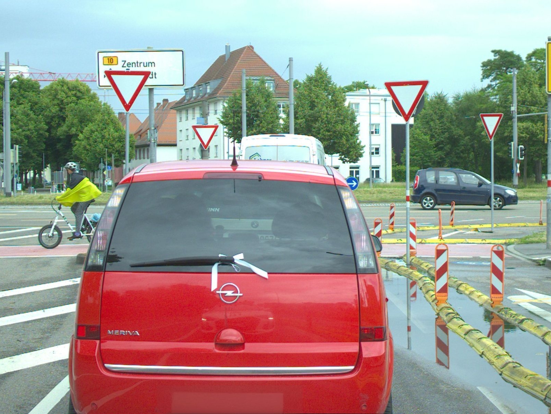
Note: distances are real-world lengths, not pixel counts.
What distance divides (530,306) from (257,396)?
947cm

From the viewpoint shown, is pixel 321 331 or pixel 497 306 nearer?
pixel 321 331

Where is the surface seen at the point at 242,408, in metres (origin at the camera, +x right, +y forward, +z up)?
(-0.16, 5.60, -0.95)

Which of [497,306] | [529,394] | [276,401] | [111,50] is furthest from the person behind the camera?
[111,50]

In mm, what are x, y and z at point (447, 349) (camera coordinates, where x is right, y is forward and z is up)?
(2007, 13742, -1646)

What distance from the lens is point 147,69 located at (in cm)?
2478

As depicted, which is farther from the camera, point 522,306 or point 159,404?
point 522,306

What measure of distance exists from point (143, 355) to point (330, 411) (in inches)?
36.4

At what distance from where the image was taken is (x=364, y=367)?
18.6 feet

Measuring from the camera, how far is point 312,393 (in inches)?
219

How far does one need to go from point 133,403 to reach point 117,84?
1957 cm

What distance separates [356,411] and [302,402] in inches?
10.8

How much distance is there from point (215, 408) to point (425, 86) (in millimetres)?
15590

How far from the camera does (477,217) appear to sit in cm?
3914

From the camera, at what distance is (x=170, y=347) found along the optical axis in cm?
562

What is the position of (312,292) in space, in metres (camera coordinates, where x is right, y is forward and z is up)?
(0.18, 5.64, -0.40)

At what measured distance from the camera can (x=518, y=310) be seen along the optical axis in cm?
1315

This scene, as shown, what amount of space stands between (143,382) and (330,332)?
93 cm

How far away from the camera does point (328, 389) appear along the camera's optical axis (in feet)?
18.5

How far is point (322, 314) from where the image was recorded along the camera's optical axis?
222 inches

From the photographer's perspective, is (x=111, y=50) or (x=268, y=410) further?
(x=111, y=50)

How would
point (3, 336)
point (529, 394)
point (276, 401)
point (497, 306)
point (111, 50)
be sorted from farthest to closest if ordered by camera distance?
point (111, 50) → point (497, 306) → point (3, 336) → point (529, 394) → point (276, 401)

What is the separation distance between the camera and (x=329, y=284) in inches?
223
